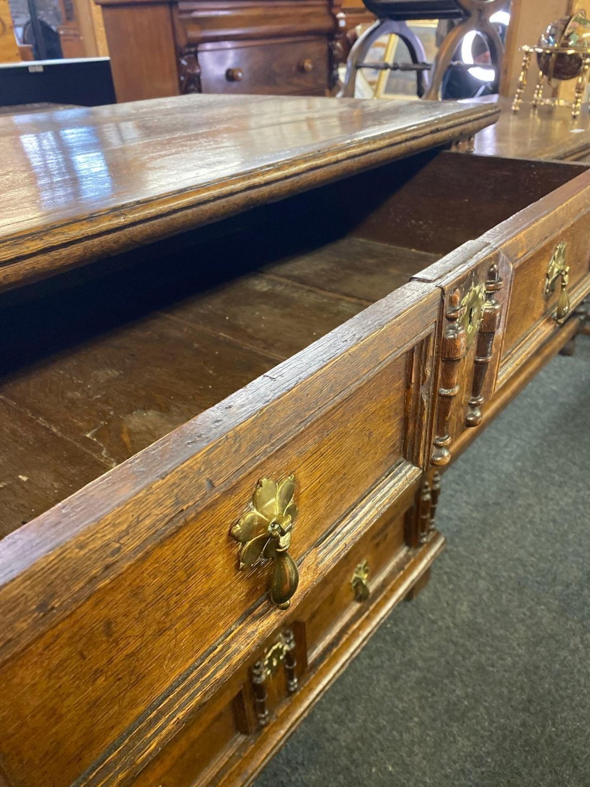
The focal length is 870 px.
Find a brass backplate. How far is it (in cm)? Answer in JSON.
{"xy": [473, 311], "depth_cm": 72.1}
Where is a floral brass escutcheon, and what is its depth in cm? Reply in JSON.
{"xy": [271, 535], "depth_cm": 57.7}
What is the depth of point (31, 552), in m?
0.447
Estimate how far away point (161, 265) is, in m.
1.030
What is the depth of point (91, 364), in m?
0.827
